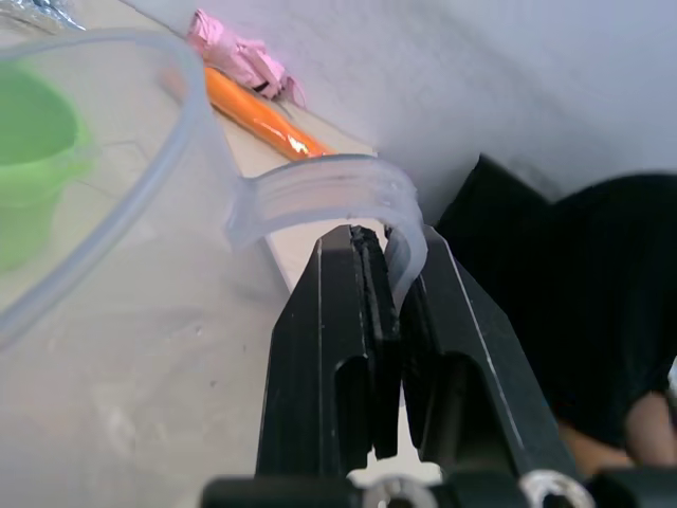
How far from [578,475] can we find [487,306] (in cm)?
2.6

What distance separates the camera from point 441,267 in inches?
2.66

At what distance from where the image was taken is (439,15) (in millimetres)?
655

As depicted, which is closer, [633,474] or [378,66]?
[633,474]

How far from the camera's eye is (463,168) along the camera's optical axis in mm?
847

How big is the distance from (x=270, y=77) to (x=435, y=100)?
304mm

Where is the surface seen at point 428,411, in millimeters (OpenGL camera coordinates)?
(14, -25, -63)

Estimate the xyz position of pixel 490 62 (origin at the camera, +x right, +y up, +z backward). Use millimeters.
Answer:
(265, 327, -714)

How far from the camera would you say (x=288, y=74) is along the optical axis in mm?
679

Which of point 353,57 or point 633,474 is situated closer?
point 633,474

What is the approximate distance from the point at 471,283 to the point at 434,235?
0.01 m

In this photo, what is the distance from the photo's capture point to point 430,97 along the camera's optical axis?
2.445 feet

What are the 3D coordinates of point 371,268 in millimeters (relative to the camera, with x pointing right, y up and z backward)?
(6, -3, -70)

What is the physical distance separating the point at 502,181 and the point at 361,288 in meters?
0.80

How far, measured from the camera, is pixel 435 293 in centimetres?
6.4

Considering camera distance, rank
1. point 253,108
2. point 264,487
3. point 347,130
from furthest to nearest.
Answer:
point 347,130
point 253,108
point 264,487

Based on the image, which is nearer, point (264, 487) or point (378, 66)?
point (264, 487)

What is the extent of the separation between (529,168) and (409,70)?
0.34 m

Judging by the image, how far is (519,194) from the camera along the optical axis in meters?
0.81

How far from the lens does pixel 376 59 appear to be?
692mm

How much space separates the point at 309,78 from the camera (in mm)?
699

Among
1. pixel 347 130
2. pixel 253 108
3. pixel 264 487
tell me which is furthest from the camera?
pixel 347 130
